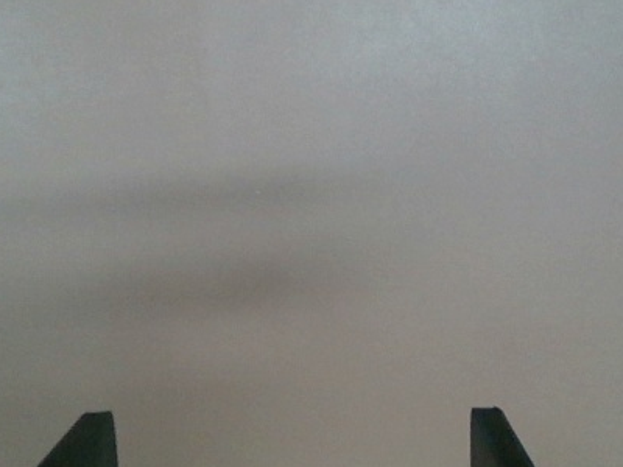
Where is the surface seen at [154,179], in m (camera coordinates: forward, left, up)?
(0.630, 0.162, 0.056)

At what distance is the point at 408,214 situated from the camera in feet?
2.039

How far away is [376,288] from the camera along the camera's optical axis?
0.641 m

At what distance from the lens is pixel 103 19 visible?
23.46 inches

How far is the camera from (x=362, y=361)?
2.163ft

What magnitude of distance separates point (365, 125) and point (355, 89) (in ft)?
0.121

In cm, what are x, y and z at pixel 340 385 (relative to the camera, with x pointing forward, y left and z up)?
(66.8, -3.2, -16.5)

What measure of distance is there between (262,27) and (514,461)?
1.759 feet

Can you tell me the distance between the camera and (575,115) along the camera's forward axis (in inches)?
23.16

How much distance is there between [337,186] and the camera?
0.619 m

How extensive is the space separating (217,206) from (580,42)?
1.313 ft

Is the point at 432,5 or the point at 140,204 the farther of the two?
the point at 140,204

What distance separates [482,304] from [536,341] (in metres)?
0.073

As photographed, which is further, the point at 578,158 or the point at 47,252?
the point at 47,252

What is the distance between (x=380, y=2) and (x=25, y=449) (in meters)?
0.623

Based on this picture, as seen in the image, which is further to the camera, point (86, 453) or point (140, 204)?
point (140, 204)

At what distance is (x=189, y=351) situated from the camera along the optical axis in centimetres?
66.8

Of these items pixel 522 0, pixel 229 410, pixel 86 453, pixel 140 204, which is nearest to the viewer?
pixel 86 453

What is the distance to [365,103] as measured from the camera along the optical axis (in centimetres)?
59.9

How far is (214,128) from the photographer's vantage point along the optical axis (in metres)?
0.614

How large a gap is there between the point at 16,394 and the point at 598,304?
0.643m

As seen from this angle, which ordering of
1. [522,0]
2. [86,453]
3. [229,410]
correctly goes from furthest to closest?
[229,410]
[522,0]
[86,453]

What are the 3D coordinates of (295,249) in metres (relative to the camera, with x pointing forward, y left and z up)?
(0.637, 0.017, -0.016)
